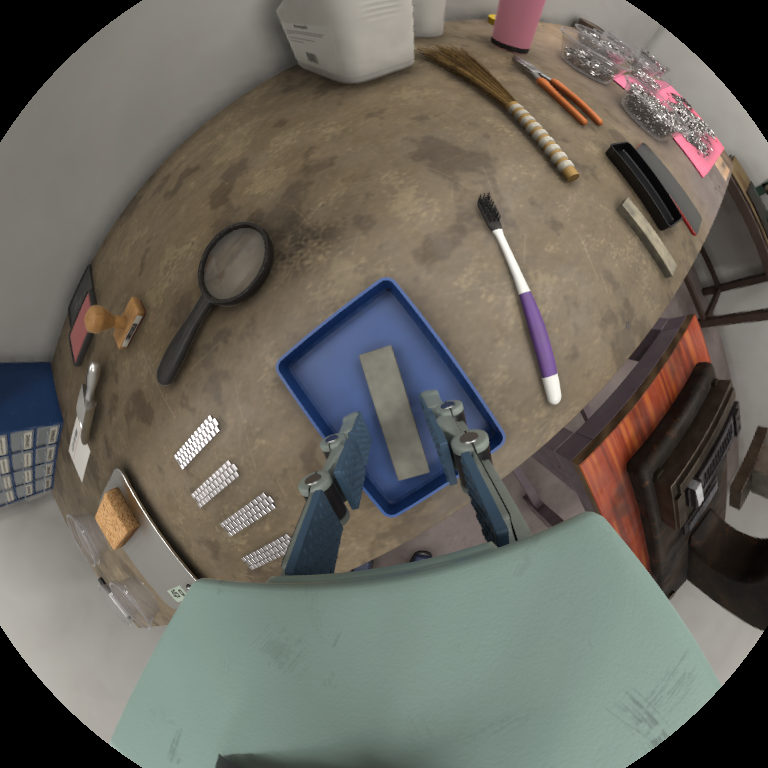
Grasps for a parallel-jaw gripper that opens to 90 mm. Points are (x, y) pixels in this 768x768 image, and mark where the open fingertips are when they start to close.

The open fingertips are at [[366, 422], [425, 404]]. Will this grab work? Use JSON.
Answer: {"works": true}

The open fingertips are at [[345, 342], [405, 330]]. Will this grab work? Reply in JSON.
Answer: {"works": false, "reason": "slips"}

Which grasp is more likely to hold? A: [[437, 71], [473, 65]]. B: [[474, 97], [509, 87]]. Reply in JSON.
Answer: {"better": "B", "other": "finger_hits_object"}

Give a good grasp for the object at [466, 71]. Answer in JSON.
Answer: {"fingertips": [[486, 108], [526, 104]]}

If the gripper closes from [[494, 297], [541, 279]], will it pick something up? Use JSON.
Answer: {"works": true}

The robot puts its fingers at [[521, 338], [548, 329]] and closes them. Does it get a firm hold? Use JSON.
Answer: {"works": true}

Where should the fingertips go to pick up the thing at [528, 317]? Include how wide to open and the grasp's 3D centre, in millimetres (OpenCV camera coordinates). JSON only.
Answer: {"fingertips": [[505, 299], [538, 290]], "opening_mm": 33, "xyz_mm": [114, -73, 196]}

